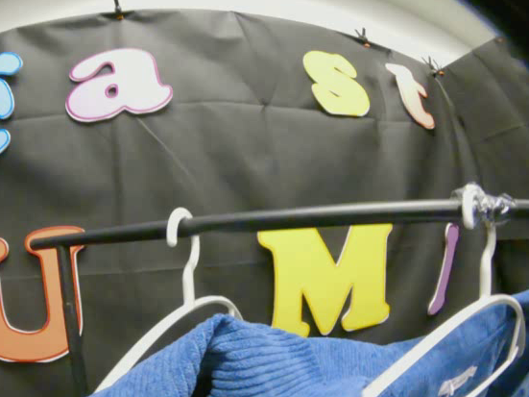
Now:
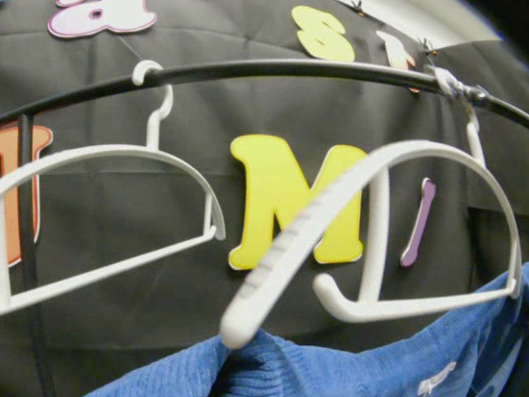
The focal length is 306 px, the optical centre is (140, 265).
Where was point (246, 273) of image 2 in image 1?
hidden
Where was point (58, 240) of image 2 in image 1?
[100, 332]
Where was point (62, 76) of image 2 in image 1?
[88, 168]
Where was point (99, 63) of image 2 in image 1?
[122, 152]
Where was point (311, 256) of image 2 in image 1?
[340, 325]
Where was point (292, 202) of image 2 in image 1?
[320, 282]
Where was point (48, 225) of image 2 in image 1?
[90, 319]
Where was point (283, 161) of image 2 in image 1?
[311, 246]
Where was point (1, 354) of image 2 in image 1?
out of view
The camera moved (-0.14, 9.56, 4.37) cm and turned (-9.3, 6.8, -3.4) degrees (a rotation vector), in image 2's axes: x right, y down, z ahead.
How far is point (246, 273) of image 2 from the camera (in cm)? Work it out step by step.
Same point in image 1: hidden, so can't triangulate
Estimated depth ≈ 56.6 cm
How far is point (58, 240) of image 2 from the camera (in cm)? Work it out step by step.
Same point in image 1: (100, 332)
Lens distortion: too large to triangulate
Estimated depth ≈ 51.1 cm
